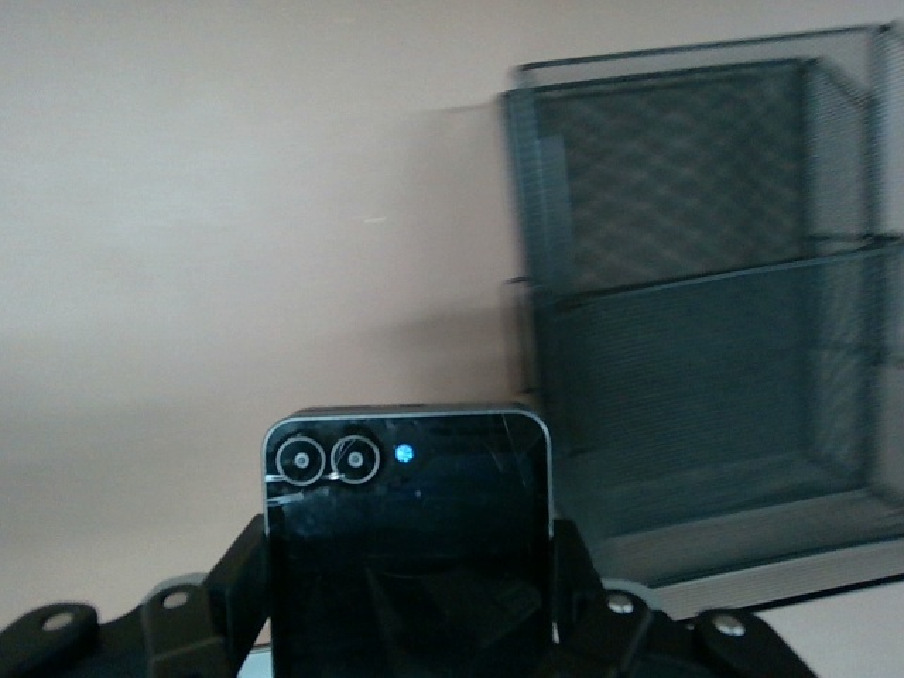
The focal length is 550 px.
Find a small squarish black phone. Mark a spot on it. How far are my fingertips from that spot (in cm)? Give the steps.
Where the fingertips would meet: pixel (419, 540), depth ≈ 16.4 cm
Small squarish black phone: pixel (410, 516), depth ≈ 14.2 cm
Forward = object depth − fingertip depth = 14.2 − 16.4 = -2.2 cm
Right of the fingertips ≈ -0.1 cm
Down from the fingertips ≈ -1.4 cm
Straight-line distance = √(forward² + right² + down²) = √((-2.2)² + (-0.1)² + (-1.4)²) = 2.6 cm
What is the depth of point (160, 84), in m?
0.371
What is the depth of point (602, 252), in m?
0.420
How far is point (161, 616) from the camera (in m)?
0.105
